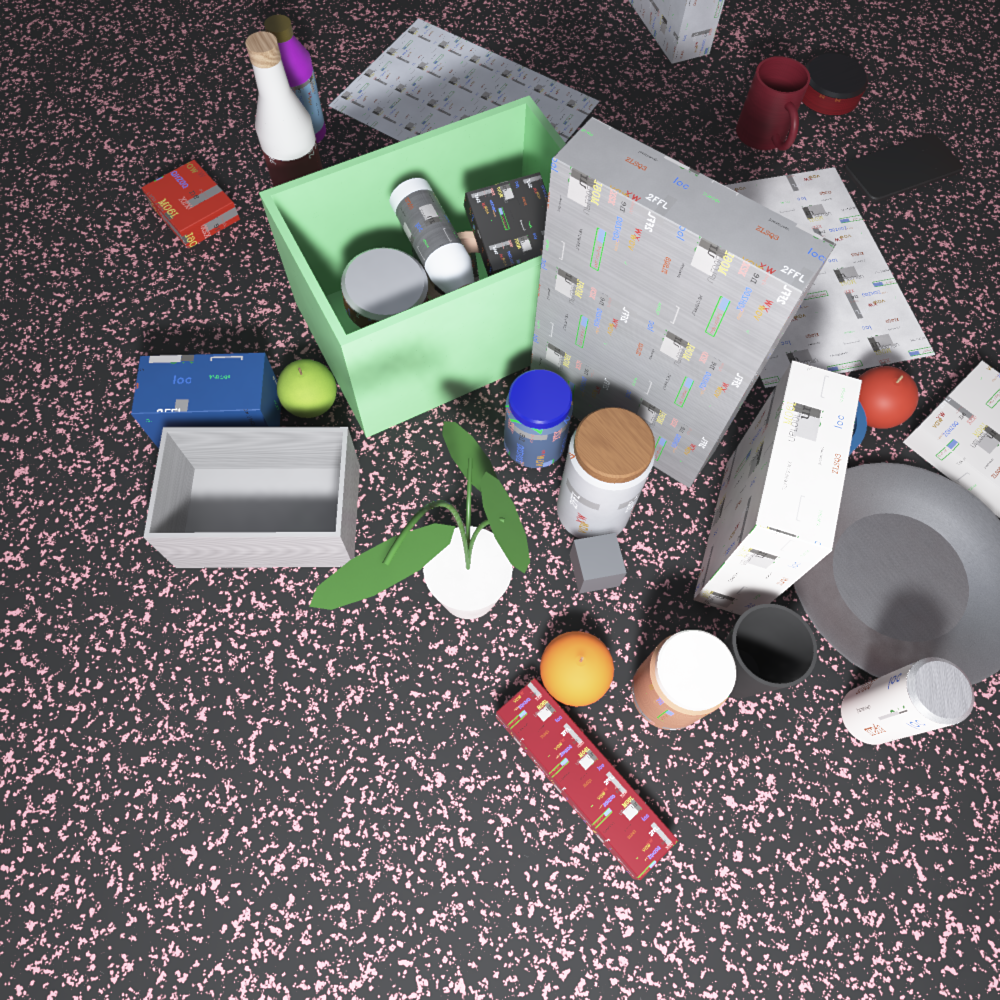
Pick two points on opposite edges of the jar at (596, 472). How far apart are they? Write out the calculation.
Actual size ≈ 7.1 cm
Edges: (565, 465), (644, 483)
Apparent size = √((644 − 565)² + (483 − 465)²) = 81 px
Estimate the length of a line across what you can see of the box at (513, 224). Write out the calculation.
Actual size ≈ 8.2 cm
Edges: (500, 183), (525, 260)
Apparent size = √((525 − 500)² + (260 − 183)²) = 81 px
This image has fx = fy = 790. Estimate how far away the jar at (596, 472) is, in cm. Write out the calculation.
Depth = focal length × actual size / apparent size = 790 × 7.1 / 81 = 69.2 cm
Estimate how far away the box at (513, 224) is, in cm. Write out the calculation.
Depth = focal length × actual size / apparent size = 790 × 8.2 / 81 = 80.0 cm
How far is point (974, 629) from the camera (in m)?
0.775
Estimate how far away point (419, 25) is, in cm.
112.3
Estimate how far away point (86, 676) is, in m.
0.745
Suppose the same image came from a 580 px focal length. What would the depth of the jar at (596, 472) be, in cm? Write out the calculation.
Depth = focal length × actual size / apparent size = 580 × 7.1 / 81 = 50.8 cm
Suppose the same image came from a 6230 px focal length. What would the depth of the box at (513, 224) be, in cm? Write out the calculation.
Depth = focal length × actual size / apparent size = 6230 × 8.2 / 81 = 630.7 cm
